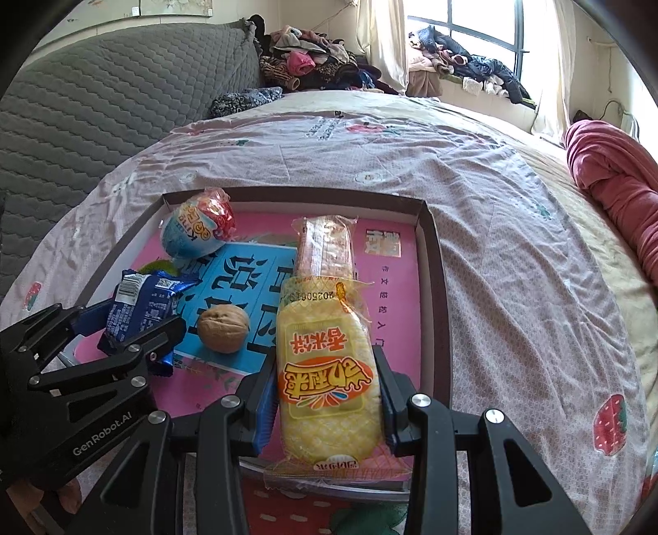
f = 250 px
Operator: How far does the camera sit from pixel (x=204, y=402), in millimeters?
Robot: The camera is 133 mm from pixel (x=204, y=402).
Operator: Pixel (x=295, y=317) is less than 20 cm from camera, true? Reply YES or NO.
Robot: YES
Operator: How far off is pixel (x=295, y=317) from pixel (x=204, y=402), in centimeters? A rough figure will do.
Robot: Somewhere around 9 cm.
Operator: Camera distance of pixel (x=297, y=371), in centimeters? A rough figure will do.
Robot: Around 9 cm.
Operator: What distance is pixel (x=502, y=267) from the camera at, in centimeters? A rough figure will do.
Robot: Looks like 19 cm.
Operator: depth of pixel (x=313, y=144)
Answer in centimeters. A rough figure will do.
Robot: Its depth is about 36 cm.
